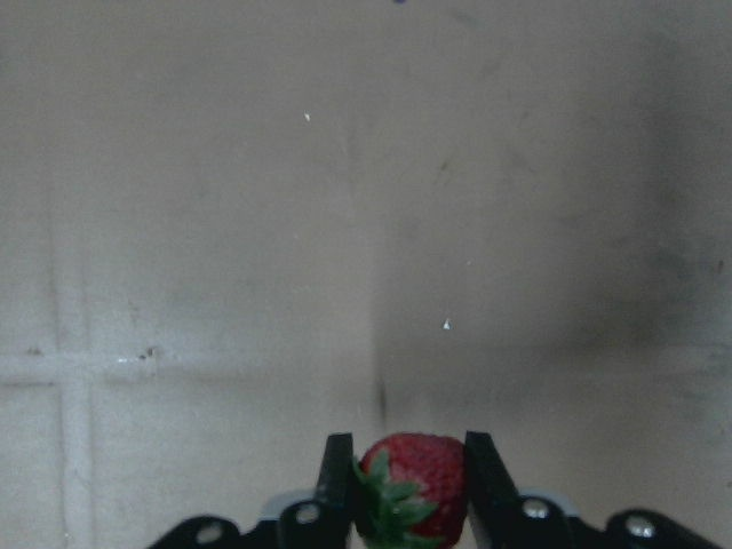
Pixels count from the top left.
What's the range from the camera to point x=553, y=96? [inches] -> The depth is 7.0 inches.
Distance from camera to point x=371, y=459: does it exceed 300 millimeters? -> no
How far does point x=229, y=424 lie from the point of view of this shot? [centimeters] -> Approximately 18.0 centimeters.
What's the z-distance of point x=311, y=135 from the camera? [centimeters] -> I'd say 17.5 centimeters.
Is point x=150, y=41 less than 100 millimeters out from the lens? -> no
